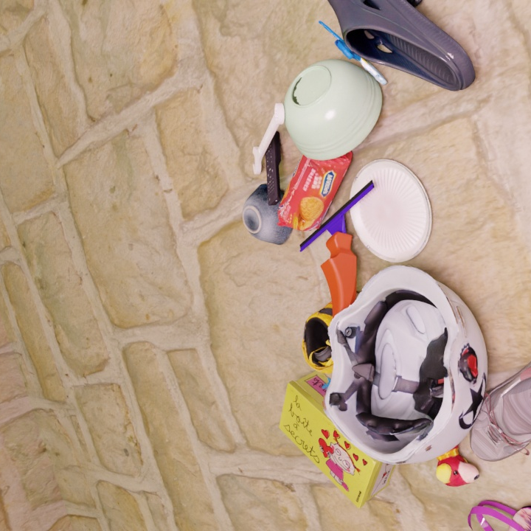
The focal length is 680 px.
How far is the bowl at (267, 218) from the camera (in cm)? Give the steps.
Opposite edges: (253, 191), (283, 243)
Real size across the view ≈ 10.6 cm
Apparent size = √((283 - 253)² + (243 - 191)²) = 60 px
Distance = focal length × real size / apparent size = 680 × 10.6 / 60 = 120.1 cm
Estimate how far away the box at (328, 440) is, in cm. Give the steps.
Opposite edges: (289, 382), (374, 495)
Real size across the view ≈ 24.9 cm
Apparent size = √((374 - 289)² + (495 - 382)²) = 141 px
Distance = focal length × real size / apparent size = 680 × 24.9 / 141 = 120.1 cm
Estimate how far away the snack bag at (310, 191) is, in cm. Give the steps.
Opposite edges: (341, 156), (304, 231)
Real size across the view ≈ 13.2 cm
Apparent size = √((341 - 304)² + (231 - 156)²) = 84 px
Distance = focal length × real size / apparent size = 680 × 13.2 / 84 = 106.9 cm
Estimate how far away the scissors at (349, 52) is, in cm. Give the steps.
Opposite edges: (318, 23), (386, 84)
Real size across the view ≈ 12.6 cm
Apparent size = √((386 - 318)² + (84 - 23)²) = 91 px
Distance = focal length × real size / apparent size = 680 × 12.6 / 91 = 94.2 cm
